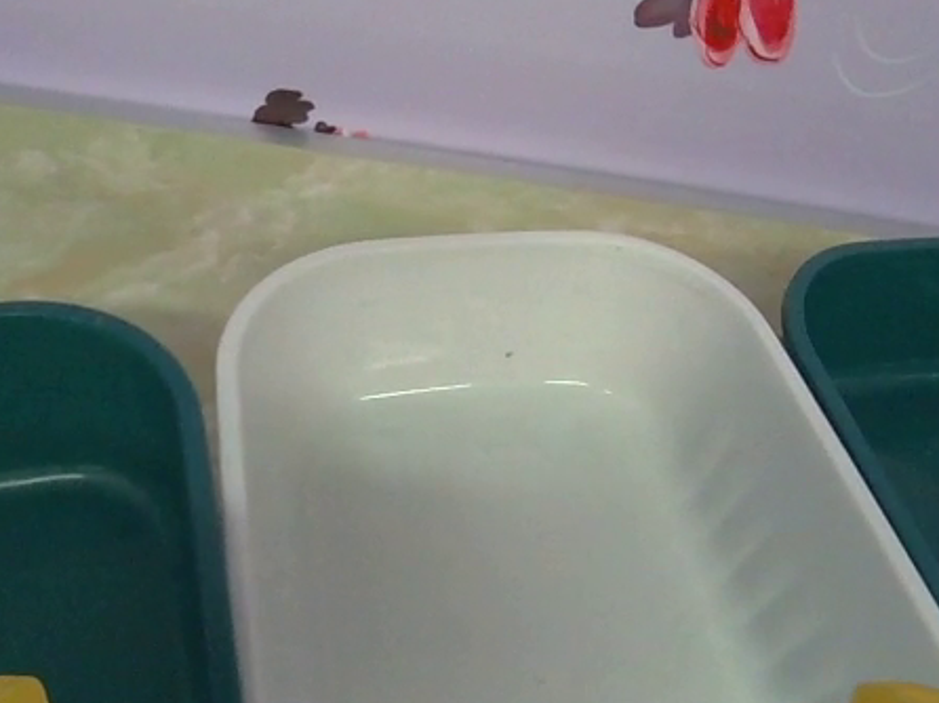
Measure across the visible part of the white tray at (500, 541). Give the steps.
Physical span: about 16.4 cm
Opposite edges: (232, 575), (918, 575)
Span in pixels = 918 - 232 = 686 px
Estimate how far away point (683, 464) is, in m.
0.282
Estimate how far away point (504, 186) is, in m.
0.384
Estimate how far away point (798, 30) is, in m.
0.365
